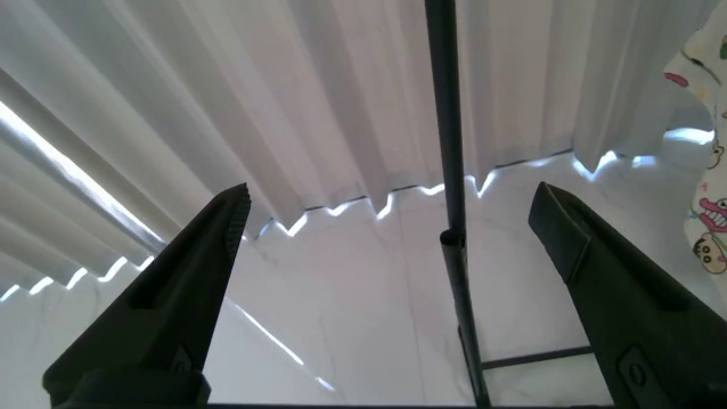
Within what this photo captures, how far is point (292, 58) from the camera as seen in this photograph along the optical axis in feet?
3.40

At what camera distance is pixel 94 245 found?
4.990 feet

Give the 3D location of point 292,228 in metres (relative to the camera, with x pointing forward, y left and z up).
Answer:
(1.537, 0.295, -0.099)

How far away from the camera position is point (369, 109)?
3.987 feet

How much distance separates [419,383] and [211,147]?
99.6 centimetres

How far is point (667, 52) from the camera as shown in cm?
105.7

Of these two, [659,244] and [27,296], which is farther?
[27,296]

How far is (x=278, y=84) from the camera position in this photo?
43.08 inches

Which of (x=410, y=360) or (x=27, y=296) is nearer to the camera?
(x=410, y=360)

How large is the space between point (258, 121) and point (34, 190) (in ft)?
2.69

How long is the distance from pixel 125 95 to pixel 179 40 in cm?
22.7

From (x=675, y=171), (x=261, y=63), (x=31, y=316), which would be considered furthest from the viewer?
(x=31, y=316)

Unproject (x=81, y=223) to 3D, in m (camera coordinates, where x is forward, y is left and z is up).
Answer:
(1.395, 1.075, -0.074)

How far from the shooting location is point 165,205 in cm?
136.9

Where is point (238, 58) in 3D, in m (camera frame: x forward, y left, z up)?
(1.023, 0.346, 0.404)

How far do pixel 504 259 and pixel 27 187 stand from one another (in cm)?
162.8

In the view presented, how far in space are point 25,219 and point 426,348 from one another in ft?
4.98

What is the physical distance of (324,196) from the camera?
4.894 feet

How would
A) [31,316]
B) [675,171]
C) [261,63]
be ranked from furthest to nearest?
[31,316]
[675,171]
[261,63]

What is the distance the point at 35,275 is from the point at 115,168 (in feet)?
2.87

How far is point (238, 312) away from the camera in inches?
54.32

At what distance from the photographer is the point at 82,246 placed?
1.51 m

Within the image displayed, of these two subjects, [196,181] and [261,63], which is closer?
[261,63]
